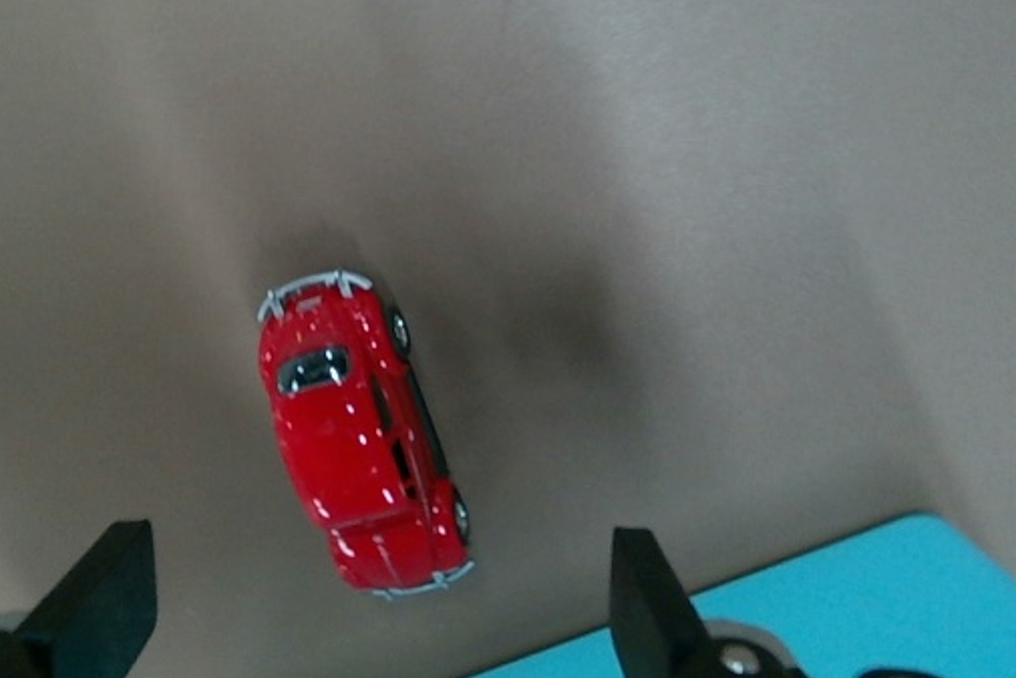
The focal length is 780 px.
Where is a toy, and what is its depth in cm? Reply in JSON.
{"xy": [363, 429], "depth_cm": 22.6}
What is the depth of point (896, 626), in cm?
21.2
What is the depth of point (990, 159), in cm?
22.9
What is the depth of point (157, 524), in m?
0.289
